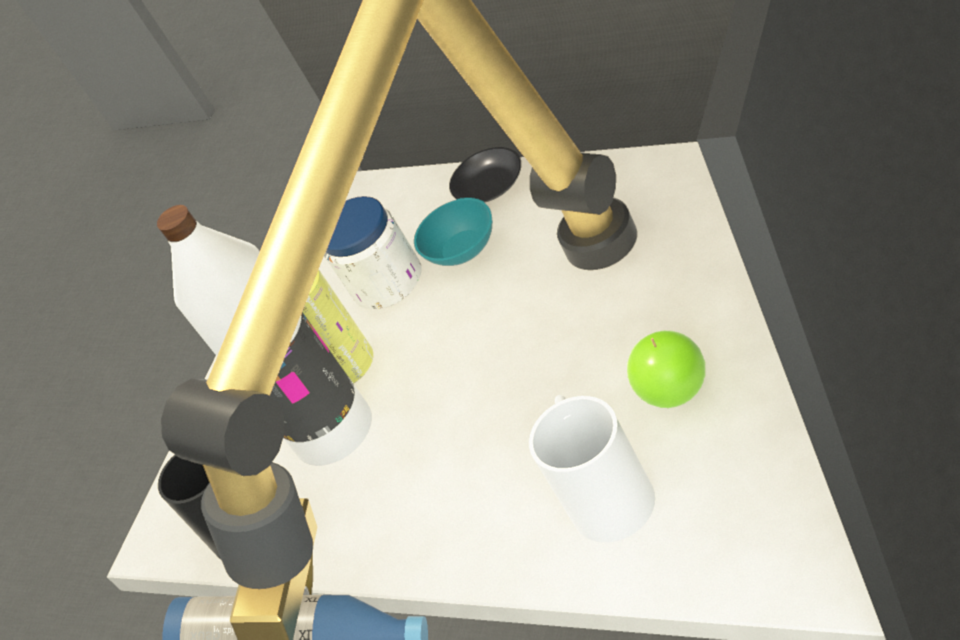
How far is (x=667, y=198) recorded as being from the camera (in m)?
1.482

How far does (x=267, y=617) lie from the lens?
106.9cm

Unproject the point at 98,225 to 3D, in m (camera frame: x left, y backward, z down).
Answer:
(0.916, -3.462, -0.227)

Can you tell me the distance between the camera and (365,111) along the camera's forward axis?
1099 millimetres

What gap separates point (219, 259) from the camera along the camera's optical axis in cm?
125.4

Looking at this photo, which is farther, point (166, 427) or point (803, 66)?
point (166, 427)

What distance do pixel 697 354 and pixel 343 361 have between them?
37.7 centimetres

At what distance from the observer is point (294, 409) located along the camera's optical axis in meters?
1.358

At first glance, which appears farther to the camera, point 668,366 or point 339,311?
point 339,311

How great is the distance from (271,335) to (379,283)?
1.590 feet

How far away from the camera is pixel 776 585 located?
114.1 centimetres

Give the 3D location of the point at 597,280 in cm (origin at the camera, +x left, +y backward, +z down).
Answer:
(-11.8, -144.3, -4.0)

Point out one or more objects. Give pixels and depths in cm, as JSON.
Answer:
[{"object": "jar", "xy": [372, 255], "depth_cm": 148.2}, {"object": "mug", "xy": [598, 485], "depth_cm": 117.3}]

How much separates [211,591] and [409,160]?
2.223ft

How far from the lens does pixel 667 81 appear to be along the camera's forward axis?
1.619m

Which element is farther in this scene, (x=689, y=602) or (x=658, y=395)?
(x=658, y=395)

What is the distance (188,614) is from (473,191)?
62.2 centimetres

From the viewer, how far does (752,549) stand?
1171 millimetres
